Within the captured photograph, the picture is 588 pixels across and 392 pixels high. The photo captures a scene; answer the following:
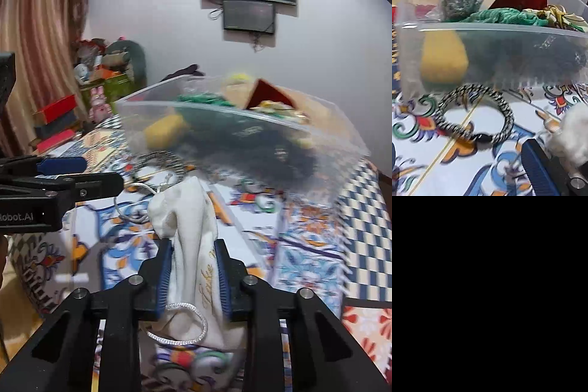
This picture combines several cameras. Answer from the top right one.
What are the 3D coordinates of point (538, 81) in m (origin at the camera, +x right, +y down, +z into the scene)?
(0.051, -0.017, 0.209)

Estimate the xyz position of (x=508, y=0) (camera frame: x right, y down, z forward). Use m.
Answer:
(0.027, -0.126, 0.245)

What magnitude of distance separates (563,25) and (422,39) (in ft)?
0.475

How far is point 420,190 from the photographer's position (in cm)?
12.3

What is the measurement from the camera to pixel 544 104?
205 millimetres

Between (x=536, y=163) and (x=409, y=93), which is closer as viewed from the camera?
(x=536, y=163)

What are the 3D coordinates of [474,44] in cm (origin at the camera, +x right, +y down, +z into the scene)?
(-1.1, -3.8, 14.2)

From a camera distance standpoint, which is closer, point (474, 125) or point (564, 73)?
point (474, 125)

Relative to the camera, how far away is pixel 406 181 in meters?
0.124

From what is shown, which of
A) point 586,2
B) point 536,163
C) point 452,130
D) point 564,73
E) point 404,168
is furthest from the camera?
point 586,2

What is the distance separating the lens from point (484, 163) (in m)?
0.149

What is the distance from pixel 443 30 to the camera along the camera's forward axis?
0.123 m

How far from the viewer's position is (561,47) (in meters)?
0.174

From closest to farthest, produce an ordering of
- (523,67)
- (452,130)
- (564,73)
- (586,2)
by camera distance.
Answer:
(452,130)
(523,67)
(564,73)
(586,2)

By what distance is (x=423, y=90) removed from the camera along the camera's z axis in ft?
0.544

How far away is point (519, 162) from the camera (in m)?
0.157

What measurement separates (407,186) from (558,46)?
0.165 m

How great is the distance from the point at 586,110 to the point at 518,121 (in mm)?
63

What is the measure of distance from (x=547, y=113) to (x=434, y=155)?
11.5cm

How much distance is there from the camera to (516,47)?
15.8cm

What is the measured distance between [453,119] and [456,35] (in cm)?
7.2

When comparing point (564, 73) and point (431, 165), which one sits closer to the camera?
point (431, 165)

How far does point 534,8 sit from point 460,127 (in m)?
0.183
